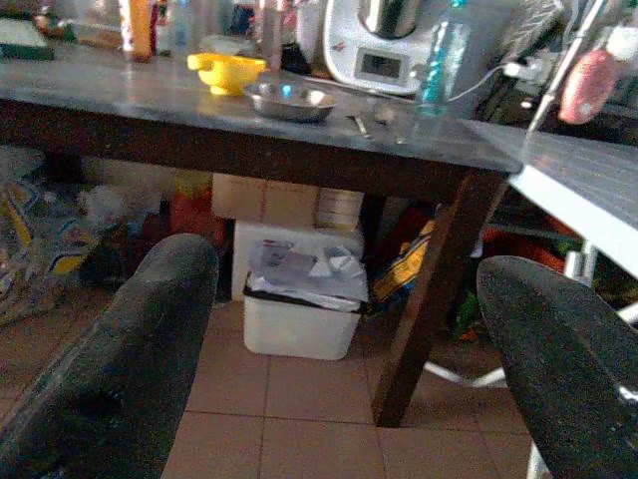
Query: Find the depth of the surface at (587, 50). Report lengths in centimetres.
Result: The depth is 87.1 cm.
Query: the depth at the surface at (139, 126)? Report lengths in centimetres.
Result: Maybe 56.9 cm.
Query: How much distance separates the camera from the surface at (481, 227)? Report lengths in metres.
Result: Roughly 0.697 m.
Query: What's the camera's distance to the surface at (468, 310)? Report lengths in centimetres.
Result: Roughly 114.4 cm.
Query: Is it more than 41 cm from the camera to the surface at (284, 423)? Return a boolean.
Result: true
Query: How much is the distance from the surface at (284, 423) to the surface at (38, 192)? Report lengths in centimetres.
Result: Somewhere around 86.7 cm.
